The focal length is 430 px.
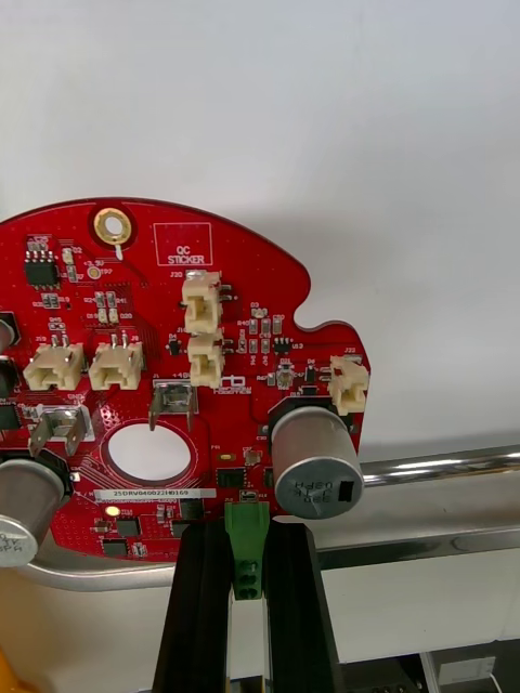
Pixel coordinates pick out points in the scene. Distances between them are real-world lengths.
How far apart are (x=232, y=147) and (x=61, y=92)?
4.6 centimetres

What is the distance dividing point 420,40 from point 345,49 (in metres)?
0.021

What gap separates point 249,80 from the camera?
11.3 cm

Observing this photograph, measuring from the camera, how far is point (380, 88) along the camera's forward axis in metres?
0.116

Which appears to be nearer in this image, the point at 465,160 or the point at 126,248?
the point at 126,248

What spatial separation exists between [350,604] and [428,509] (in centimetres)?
9.2

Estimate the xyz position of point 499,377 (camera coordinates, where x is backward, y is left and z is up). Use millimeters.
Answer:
(-162, -96, -16)

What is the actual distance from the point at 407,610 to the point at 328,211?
213 mm

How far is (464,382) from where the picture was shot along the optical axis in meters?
0.161

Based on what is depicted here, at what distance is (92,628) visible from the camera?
0.678 feet

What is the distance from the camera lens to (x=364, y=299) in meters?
0.142

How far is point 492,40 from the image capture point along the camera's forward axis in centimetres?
11.4

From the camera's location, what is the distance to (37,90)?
4.29 inches

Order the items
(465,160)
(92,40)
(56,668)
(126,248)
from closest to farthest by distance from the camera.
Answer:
(126,248) → (92,40) → (465,160) → (56,668)

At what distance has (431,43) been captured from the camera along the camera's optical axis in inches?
4.44

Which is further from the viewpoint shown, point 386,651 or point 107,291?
point 386,651

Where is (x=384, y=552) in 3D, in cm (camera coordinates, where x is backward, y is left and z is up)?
(-15.3, -4.9, -7.9)
